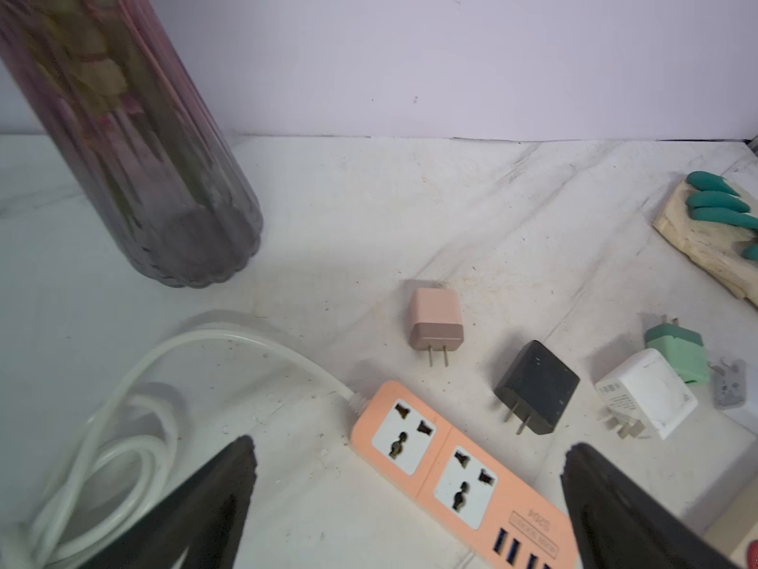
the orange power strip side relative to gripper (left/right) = right
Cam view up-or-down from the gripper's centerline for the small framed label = down
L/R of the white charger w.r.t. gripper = right
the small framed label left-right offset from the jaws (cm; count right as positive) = 7.6
